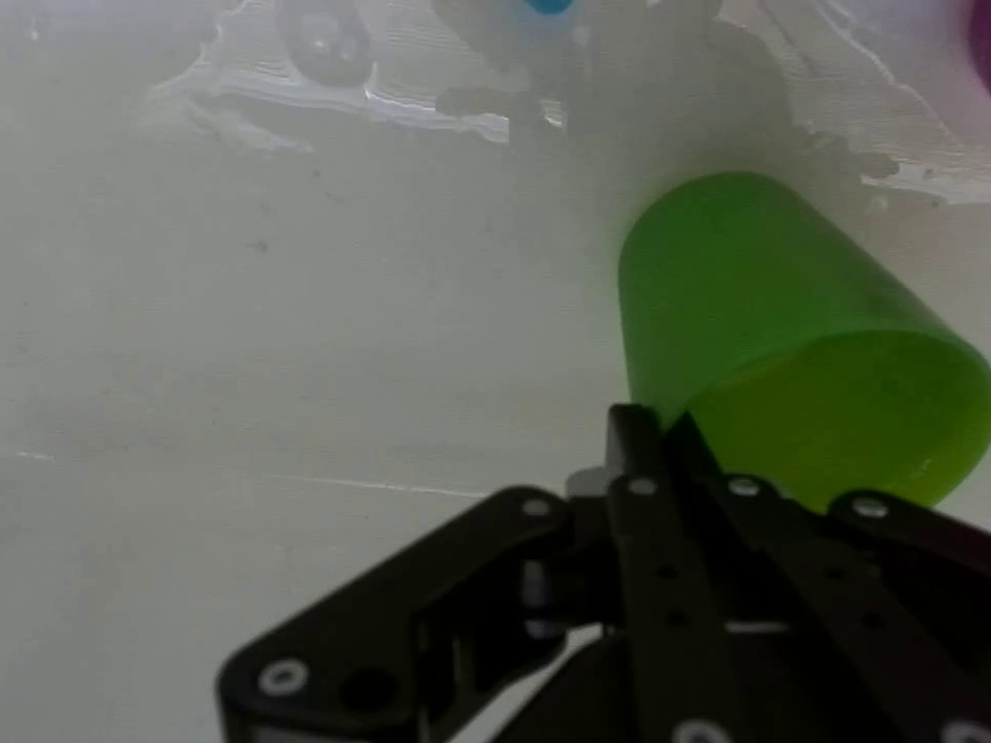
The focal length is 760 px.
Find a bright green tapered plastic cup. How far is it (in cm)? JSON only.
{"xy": [788, 347], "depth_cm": 14.5}
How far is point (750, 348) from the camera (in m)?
0.149
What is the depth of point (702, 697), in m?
0.074
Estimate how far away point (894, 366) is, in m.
0.187
